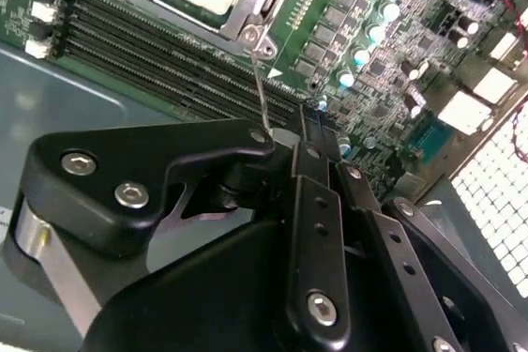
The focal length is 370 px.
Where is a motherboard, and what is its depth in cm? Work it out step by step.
Position in the image: (357, 23)
Endpoints: (52, 61), (520, 61)
Apparent span = 520 - 52 = 468 px
Physical span ≈ 24.9 cm
Distance from the camera = focal length × physical span / apparent span = 370 × 24.9 / 468 = 19.7 cm
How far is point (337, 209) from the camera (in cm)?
9.2
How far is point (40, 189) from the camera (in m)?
0.07
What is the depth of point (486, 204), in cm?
17.3
